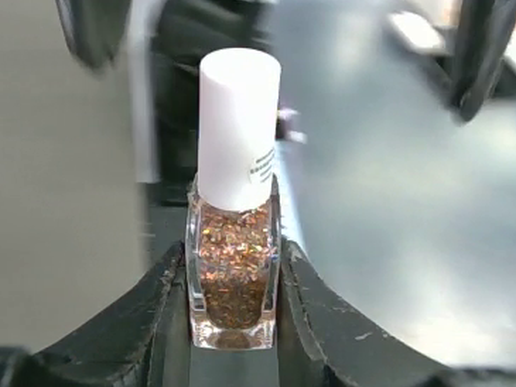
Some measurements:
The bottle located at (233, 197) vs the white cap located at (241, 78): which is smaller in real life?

the white cap

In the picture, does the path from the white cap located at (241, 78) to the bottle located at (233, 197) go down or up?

down

